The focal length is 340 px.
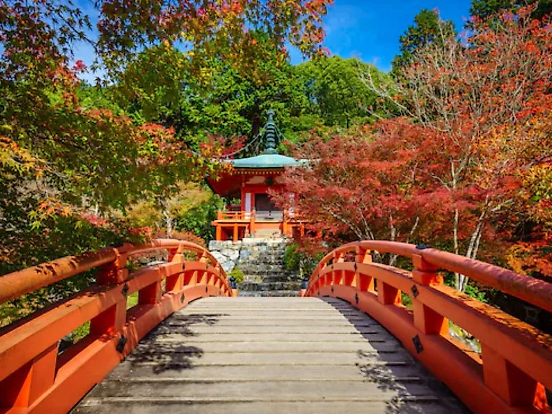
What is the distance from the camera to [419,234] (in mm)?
8057

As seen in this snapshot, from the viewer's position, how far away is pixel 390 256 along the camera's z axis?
8.36 m

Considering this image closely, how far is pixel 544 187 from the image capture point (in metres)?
4.37

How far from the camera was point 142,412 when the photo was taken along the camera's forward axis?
177 centimetres

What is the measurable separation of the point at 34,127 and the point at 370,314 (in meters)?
3.54

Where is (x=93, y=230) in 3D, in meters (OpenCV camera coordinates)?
(-1.33, 0.17, 2.45)

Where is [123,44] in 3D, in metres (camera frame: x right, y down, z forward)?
(-1.17, -1.25, 2.58)

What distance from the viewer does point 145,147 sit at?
2552 mm

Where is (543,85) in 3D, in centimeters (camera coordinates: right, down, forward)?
(586, -267, 738)

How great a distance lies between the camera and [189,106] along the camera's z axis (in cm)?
2575

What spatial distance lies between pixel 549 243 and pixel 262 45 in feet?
27.1

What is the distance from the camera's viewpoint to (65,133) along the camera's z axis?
2.24 meters

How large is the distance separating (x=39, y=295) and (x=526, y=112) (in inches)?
336

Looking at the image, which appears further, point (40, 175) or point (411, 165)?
point (411, 165)

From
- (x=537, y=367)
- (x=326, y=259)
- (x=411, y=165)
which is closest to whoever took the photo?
(x=537, y=367)

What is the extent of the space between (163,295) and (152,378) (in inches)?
66.7

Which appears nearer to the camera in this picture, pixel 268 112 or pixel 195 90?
pixel 195 90

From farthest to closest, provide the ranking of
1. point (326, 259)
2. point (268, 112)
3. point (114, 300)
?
1. point (268, 112)
2. point (326, 259)
3. point (114, 300)

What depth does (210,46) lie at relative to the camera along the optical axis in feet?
9.78

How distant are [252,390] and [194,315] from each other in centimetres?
195

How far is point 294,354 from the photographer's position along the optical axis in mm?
2577

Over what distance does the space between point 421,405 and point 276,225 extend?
47.7 ft

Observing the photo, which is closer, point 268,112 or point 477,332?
point 477,332
